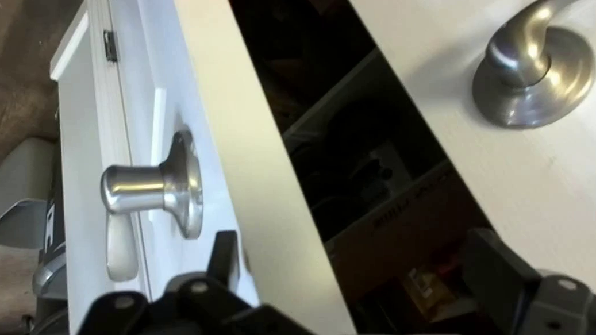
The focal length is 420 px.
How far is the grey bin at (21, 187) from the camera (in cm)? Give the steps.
Physical span: about 34.4 cm
Edges: (12, 246), (25, 139)
Apparent span = sqrt((25 - 12)^2 + (246 - 139)^2) = 108 px
Distance from the camera = focal length * physical span / apparent span = 420 * 34.4 / 108 = 133.8 cm
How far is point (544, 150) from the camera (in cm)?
25.2
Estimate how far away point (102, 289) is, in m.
0.710
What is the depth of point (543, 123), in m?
0.252
